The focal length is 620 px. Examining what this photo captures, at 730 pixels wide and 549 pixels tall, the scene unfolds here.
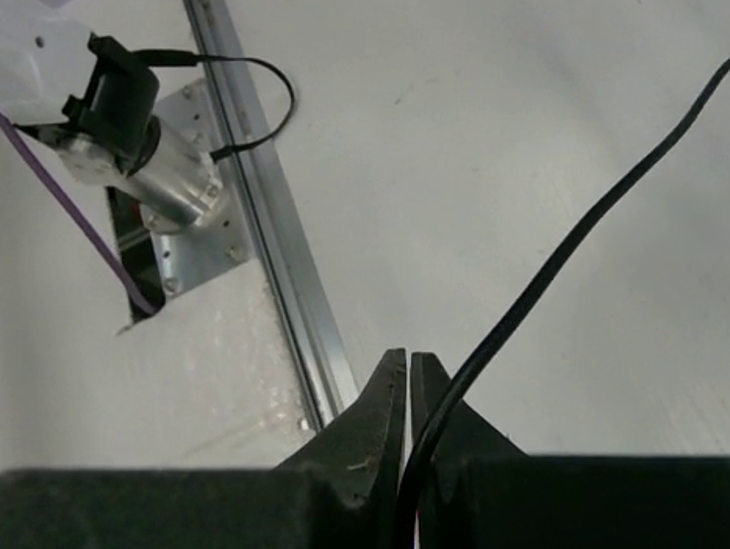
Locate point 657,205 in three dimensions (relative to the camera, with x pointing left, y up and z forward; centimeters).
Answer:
(-20.4, 4.8, 41.3)

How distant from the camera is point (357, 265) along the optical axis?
48.1 centimetres

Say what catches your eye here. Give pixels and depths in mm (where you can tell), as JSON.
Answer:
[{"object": "metal rail", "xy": [288, 243], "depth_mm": 509}, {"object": "cable", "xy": [605, 199]}]

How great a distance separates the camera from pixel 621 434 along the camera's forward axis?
1.245 feet

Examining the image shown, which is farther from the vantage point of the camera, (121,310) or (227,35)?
(227,35)

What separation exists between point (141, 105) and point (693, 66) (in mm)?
398

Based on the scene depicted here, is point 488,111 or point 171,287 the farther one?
point 171,287

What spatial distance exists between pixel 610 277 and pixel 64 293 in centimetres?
46.4

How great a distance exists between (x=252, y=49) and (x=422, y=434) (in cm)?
56.3

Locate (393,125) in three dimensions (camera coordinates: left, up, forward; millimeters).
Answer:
(-24, 123, 507)

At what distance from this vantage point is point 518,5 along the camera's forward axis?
1.642ft

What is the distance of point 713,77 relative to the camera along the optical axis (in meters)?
0.42

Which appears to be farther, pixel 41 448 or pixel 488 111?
pixel 41 448

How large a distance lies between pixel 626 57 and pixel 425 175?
0.586ft

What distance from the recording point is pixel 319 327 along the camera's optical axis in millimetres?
475

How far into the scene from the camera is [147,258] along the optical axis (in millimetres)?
543

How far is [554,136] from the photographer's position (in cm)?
45.5

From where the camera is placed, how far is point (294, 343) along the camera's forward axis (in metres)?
0.48
